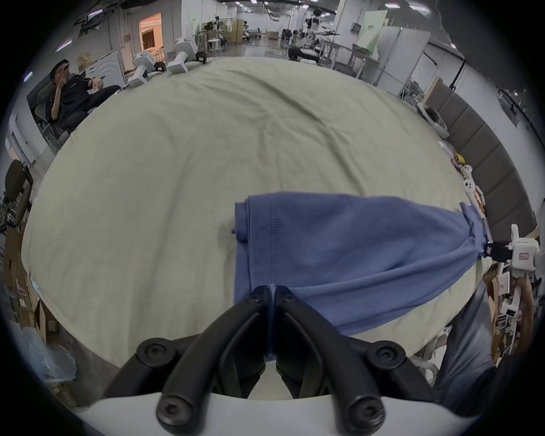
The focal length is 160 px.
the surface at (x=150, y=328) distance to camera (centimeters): 9.5
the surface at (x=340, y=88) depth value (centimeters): 40.6
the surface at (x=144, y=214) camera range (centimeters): 14.0
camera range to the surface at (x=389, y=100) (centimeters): 52.1
